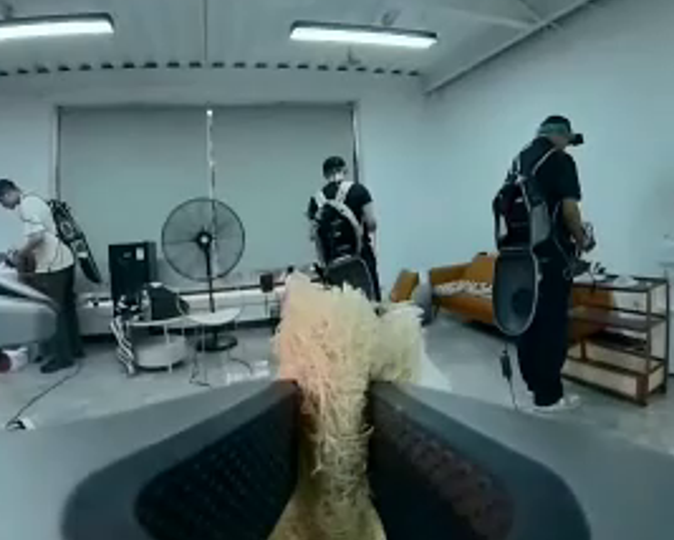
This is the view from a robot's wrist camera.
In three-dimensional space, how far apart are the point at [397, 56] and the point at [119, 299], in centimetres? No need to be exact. 373 centimetres
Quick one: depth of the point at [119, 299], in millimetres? 3163 millimetres
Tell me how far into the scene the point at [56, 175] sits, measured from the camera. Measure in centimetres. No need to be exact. 345 centimetres
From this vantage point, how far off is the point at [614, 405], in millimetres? 1897 millimetres
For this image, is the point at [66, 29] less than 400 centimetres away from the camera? yes
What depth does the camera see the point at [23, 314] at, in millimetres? 198 millimetres
